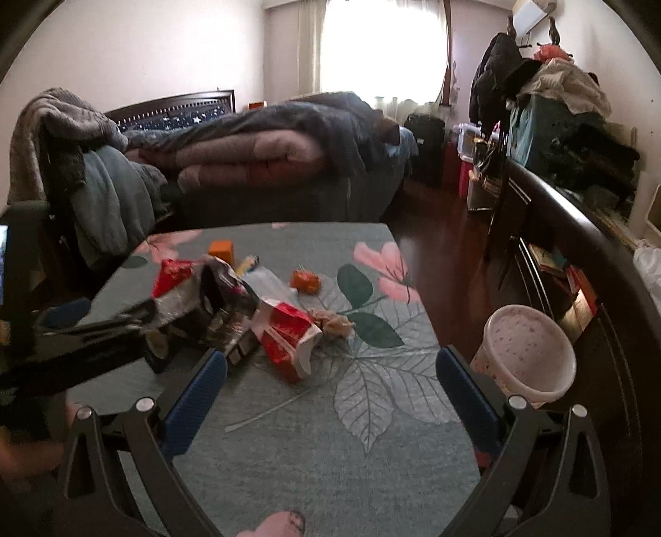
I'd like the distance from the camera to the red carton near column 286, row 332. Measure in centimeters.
23.9 cm

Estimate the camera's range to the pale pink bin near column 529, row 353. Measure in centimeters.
43.2 cm

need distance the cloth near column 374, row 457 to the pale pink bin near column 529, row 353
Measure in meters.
0.493 m

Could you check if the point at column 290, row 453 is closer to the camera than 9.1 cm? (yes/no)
no

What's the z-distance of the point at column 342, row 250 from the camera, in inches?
17.0 in

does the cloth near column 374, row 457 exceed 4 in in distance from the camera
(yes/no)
yes

